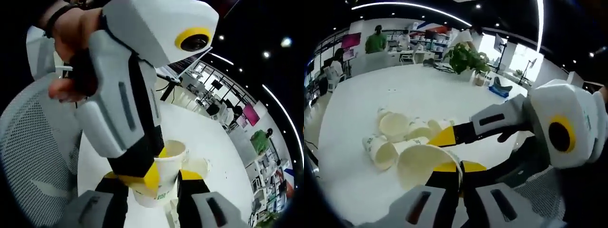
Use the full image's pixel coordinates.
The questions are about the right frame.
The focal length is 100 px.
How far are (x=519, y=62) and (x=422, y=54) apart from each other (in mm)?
4162

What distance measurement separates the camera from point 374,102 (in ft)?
1.124

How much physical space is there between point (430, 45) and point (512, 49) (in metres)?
3.858

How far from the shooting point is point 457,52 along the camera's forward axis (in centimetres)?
67.1

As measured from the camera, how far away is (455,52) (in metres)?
0.683

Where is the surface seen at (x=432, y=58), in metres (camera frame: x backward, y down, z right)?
(-1.016, -0.638, -0.307)

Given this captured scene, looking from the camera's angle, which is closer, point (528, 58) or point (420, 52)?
point (420, 52)

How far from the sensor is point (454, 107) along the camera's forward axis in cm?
45.9

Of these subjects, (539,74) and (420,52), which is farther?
(539,74)

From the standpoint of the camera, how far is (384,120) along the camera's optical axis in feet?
0.644

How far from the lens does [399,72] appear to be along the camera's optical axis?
0.697 meters

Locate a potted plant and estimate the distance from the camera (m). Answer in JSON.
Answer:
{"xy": [468, 58], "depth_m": 0.684}

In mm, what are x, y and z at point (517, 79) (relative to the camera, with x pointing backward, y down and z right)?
(-2930, -1207, 2076)

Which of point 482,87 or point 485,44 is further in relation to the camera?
point 485,44

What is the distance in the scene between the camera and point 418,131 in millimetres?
226

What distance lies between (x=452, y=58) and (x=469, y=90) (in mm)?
333

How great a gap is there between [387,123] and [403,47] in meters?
3.470

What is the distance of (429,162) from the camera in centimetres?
10.1
